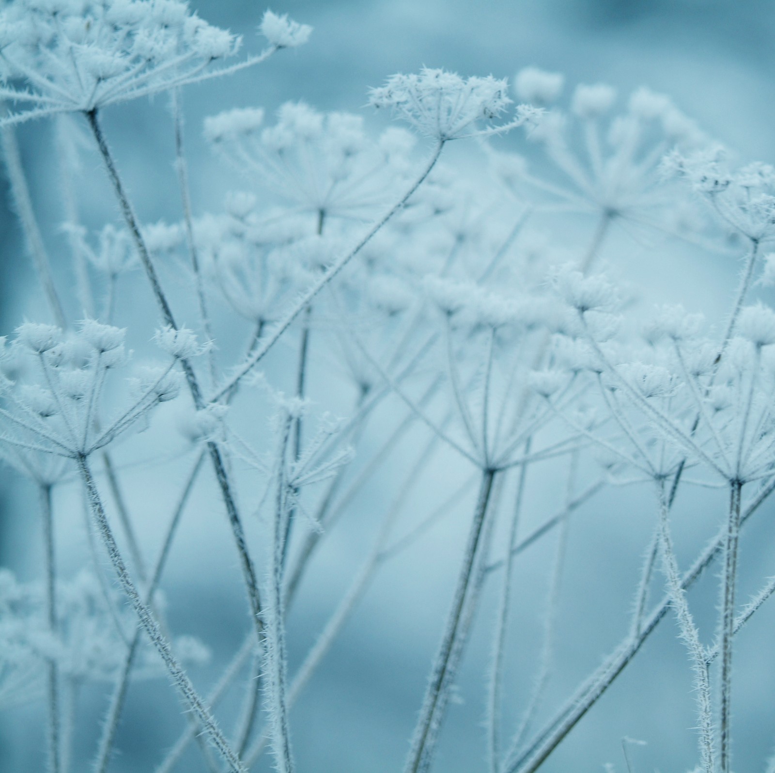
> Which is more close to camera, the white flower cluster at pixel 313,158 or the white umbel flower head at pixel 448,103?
The white umbel flower head.
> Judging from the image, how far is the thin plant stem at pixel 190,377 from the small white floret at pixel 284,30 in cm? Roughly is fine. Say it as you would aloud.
Eleven centimetres.
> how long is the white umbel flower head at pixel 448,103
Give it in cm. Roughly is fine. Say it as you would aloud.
Four centimetres.
